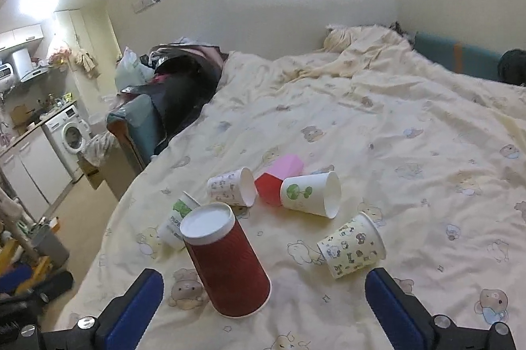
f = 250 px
Prompt: I'm trying to figure out if the small cartoon cup at 234,188 or the cartoon-print cup at 356,246 is closer to the camera. Which?
a. the cartoon-print cup b. the small cartoon cup
Response: a

Prompt: real length of the small cartoon cup at 234,188?
a. 1.6in b. 3.3in
Response: b

Prompt: Give me the width of the small cartoon cup at 234,188, please.
a. 2.3in b. 1.1in
Response: a

